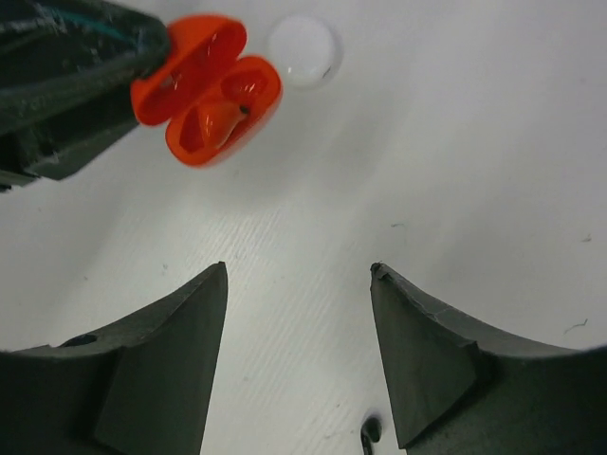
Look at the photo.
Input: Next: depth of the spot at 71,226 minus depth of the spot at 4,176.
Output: The depth of the spot at 71,226 exceeds that of the spot at 4,176 by 15.4 cm.
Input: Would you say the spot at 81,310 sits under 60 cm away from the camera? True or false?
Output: true
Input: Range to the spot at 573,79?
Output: The z-distance from the camera to the spot at 573,79 is 25.0 cm.
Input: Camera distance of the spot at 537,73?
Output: The estimated depth of the spot at 537,73 from the camera is 25.2 cm.
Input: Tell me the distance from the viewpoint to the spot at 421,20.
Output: Along the camera's viewing axis, the spot at 421,20 is 26.2 cm out.
